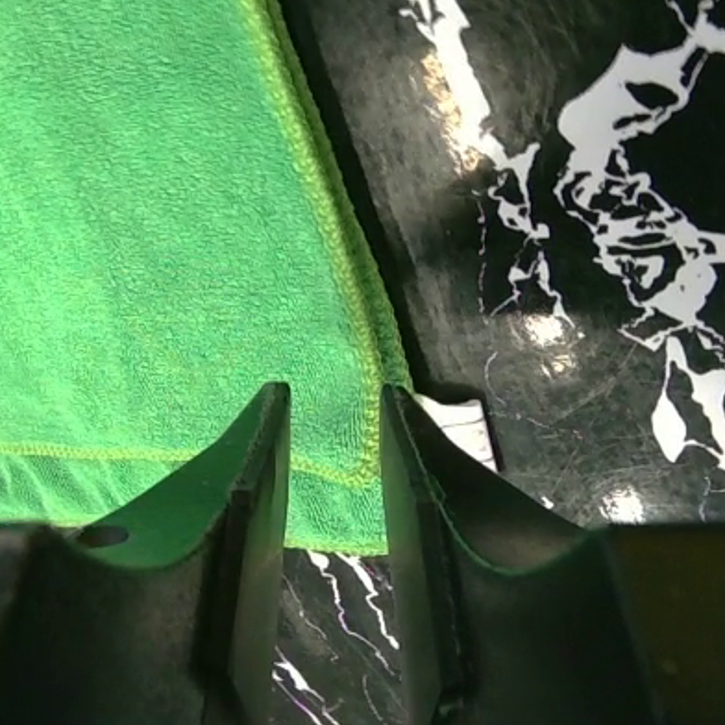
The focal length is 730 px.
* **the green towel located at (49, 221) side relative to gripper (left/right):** left
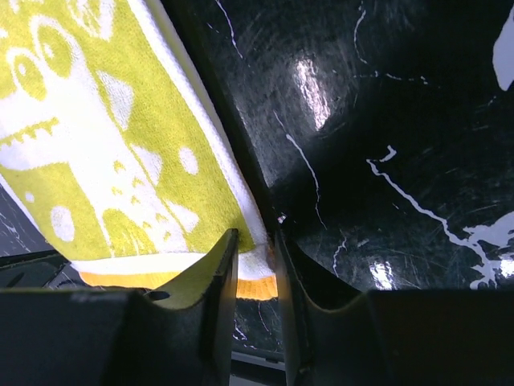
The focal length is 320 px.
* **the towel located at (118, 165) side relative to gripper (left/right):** left
